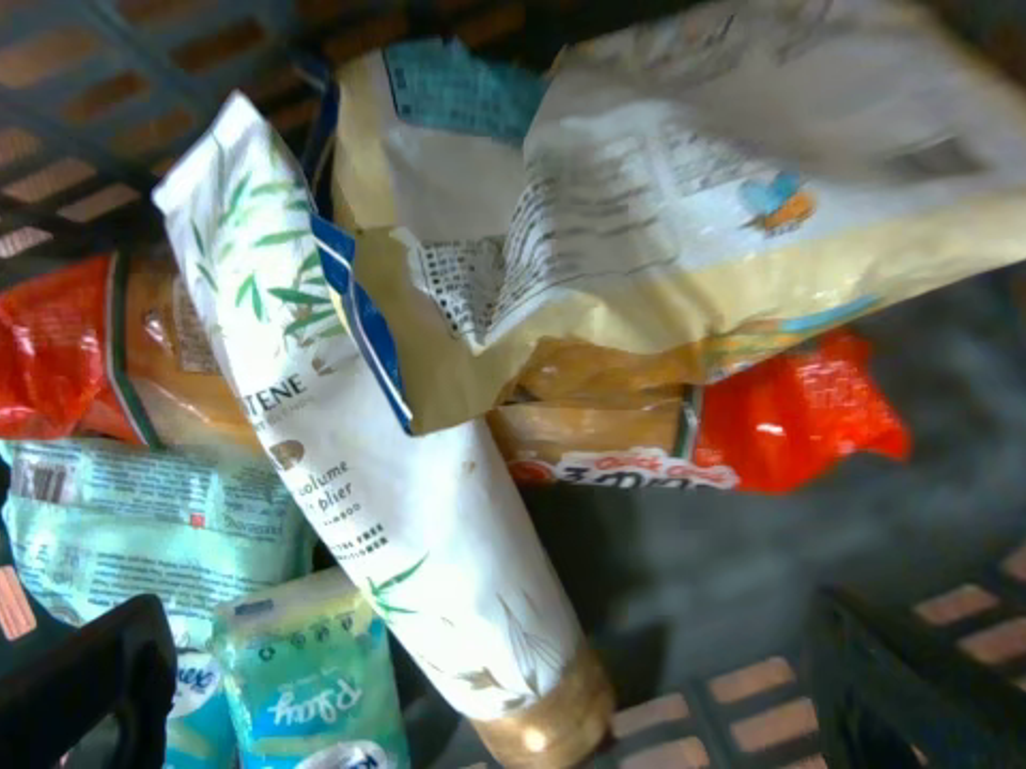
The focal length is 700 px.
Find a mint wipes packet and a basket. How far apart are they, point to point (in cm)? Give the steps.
Mint wipes packet: pixel (300, 639), depth ≈ 21.9 cm
Basket: pixel (9, 110), depth ≈ 17.7 cm
Offset in the image plane ≈ 16.5 cm
Depth offset = 21.9 − 17.7 = 4.2 cm
Total distance = √(offset in the image plane² + depth offset²) = √(16.5² + 4.2²) = 17.0 cm
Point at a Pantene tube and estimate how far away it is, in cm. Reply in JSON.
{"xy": [409, 500], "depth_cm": 20.0}
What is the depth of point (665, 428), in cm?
20.9
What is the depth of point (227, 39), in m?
0.183
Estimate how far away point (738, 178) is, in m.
0.168
